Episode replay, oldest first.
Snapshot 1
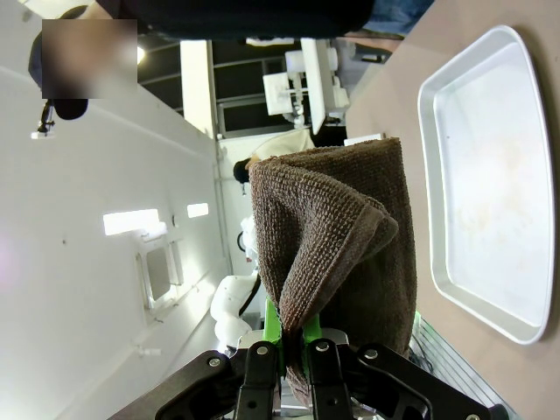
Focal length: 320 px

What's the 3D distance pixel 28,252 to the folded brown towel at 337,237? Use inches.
80.3
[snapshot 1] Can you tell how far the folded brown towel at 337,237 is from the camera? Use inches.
4.2
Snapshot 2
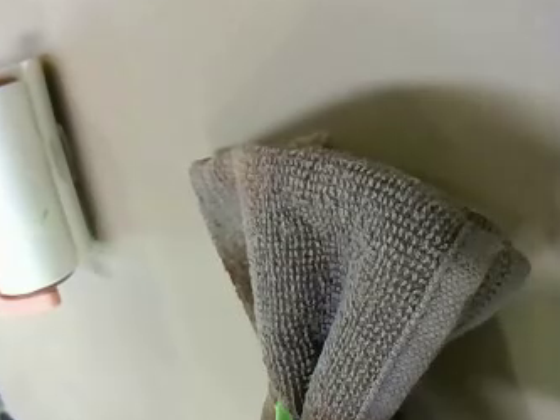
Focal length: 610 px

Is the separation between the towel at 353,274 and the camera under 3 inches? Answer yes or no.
No.
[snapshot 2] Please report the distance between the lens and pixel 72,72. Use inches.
11.2
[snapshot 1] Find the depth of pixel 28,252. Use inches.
57.6
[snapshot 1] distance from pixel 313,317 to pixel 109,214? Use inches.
109.2
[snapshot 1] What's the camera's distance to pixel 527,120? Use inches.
10.3
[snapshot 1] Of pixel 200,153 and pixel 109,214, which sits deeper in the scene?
pixel 200,153
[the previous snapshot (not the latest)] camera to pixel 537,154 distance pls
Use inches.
10.1
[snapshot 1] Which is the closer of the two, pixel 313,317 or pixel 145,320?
pixel 313,317
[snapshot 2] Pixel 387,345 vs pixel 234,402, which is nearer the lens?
pixel 387,345
